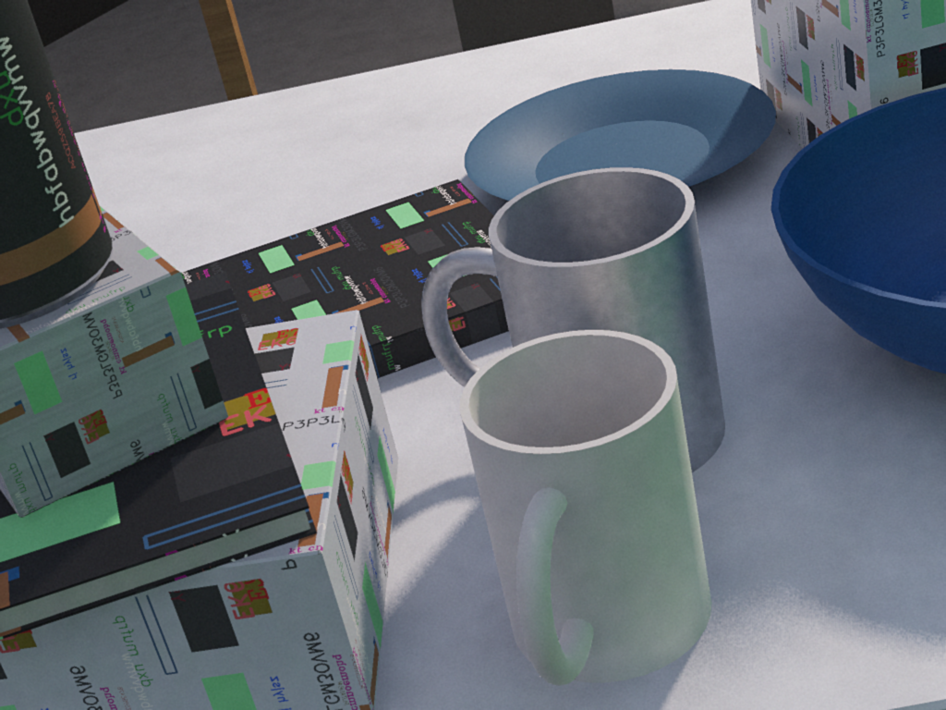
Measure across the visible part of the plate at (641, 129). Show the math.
Actual size ≈ 16.2 cm
Edge pixels: (469, 143), (774, 120)
Apparent size = sqrt((774 - 469)^2 + (143 - 120)^2) = 306 px
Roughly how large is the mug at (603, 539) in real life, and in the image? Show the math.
Actual size ≈ 11.4 cm
Edge pixels: (554, 334), (636, 677)
Apparent size = sqrt((636 - 554)^2 + (677 - 334)^2) = 353 px
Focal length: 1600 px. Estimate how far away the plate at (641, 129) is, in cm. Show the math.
Distance from the camera = focal length * actual size / apparent size = 1600 * 16.2 / 306 = 84.7 cm
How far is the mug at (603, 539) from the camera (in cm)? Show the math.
Distance from the camera = focal length * actual size / apparent size = 1600 * 11.4 / 353 = 51.7 cm
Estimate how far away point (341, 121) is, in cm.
97.2
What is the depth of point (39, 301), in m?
0.496
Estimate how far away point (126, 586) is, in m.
0.486
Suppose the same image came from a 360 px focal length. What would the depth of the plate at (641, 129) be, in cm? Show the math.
Distance from the camera = focal length * actual size / apparent size = 360 * 16.2 / 306 = 19.1 cm
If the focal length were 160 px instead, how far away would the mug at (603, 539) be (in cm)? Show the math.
Distance from the camera = focal length * actual size / apparent size = 160 * 11.4 / 353 = 5.2 cm
